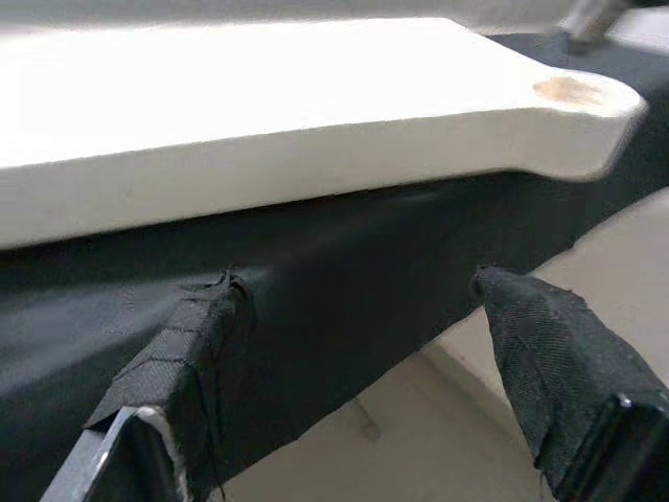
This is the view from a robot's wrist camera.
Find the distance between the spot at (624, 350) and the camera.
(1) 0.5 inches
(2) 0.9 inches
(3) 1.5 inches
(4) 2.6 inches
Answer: (4) 2.6 inches
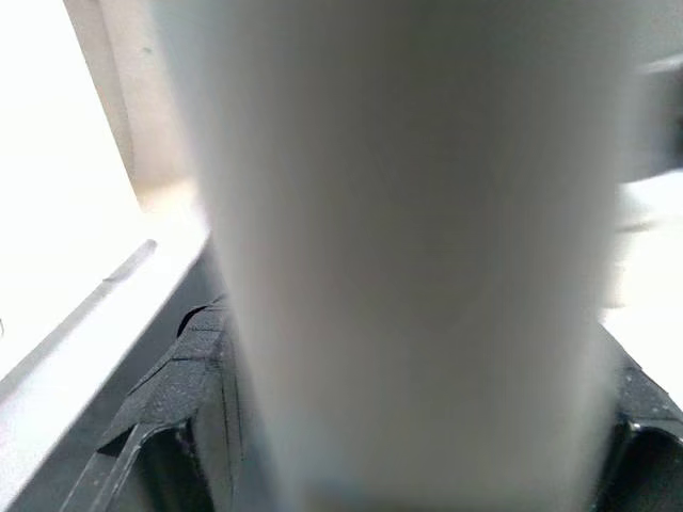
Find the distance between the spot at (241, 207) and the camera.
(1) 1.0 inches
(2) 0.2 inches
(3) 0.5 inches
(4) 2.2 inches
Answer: (4) 2.2 inches
